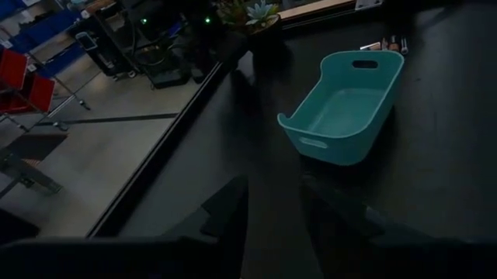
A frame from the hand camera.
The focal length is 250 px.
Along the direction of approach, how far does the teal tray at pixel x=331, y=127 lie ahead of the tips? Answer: ~22.0 centimetres.
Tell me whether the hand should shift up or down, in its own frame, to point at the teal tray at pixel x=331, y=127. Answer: Down.
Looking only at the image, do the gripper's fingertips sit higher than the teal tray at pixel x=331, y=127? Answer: No.
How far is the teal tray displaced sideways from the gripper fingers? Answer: 9.6 centimetres right.
